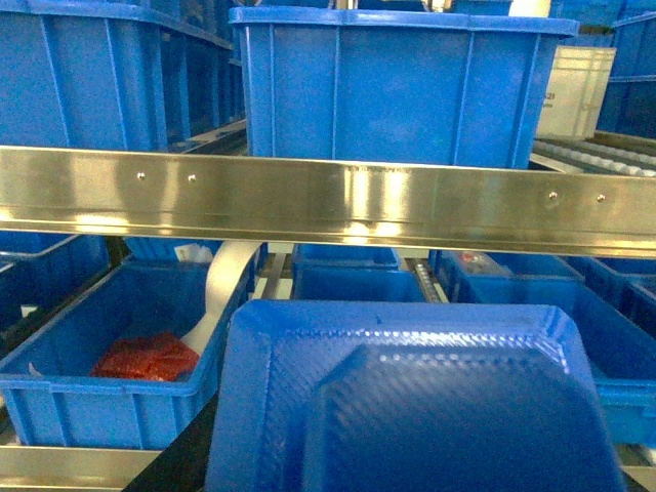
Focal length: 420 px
<question>From where this photo was taken, how far away is the surface at (168, 48)? Answer in cm.</question>
<answer>Around 50 centimetres</answer>
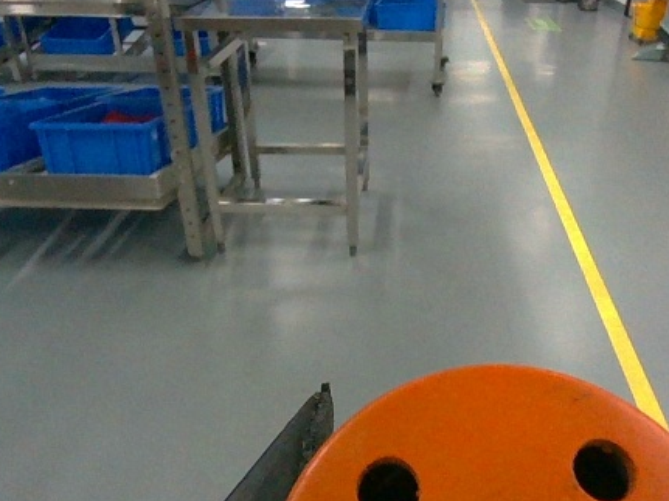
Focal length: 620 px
<question>From where this photo was taken, how far away is the surface at (390, 473)? Answer in cm.</question>
<answer>Around 7 centimetres</answer>
